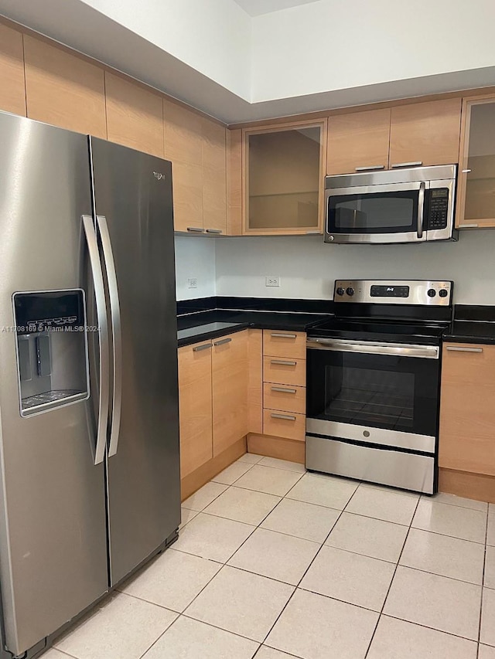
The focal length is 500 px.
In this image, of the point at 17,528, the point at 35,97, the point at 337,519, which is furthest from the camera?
the point at 337,519

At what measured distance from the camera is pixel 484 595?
1.95m

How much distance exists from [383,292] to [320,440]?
39.9 inches

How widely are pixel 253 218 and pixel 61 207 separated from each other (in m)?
1.94

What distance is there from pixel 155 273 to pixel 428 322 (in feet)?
5.93

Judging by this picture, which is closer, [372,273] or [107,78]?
[107,78]

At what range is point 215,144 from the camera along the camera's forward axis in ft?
10.4

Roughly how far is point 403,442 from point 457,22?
212 cm

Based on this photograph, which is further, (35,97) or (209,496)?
(209,496)

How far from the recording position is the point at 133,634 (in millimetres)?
1753

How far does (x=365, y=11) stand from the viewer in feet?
8.40

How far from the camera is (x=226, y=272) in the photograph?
3.80 meters

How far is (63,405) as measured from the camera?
1641 mm

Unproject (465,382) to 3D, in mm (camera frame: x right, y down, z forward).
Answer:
(1124, 271, 2588)

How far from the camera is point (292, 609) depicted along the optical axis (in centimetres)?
188

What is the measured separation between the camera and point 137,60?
227 cm

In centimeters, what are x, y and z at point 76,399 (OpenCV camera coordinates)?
(-58, 24, 169)

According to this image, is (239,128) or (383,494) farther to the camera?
(239,128)

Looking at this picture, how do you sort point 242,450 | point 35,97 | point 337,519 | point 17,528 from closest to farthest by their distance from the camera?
point 17,528 < point 35,97 < point 337,519 < point 242,450

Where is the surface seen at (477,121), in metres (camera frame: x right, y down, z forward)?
(1.24, -1.12, 2.71)

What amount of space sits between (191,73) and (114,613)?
2.38 meters

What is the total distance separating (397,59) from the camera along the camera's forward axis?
99.2 inches

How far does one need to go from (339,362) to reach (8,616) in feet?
6.46
